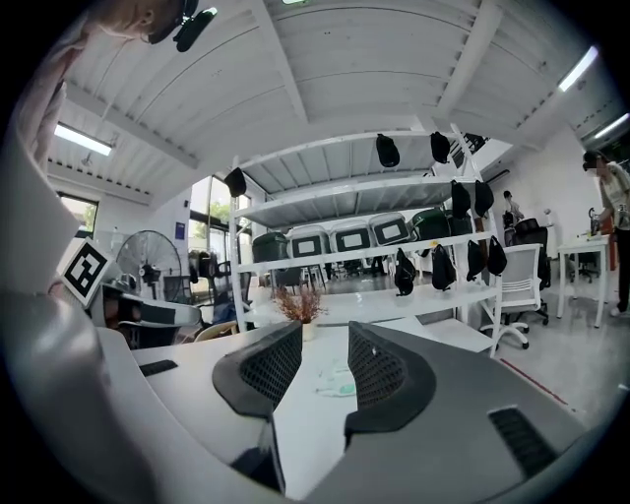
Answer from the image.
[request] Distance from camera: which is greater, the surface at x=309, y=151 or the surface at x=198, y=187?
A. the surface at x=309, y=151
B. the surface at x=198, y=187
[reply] B
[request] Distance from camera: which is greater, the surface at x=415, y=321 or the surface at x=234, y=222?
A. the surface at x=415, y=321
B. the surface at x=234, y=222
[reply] B
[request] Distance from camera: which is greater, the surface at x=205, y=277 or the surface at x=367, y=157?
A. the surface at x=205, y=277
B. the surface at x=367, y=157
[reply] A
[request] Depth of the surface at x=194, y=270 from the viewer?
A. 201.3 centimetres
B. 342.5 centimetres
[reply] B
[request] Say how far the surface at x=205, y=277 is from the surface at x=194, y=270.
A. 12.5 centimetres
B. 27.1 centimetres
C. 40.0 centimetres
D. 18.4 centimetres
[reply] C
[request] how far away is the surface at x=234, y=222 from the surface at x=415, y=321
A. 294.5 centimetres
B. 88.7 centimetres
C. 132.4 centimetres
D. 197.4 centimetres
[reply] C
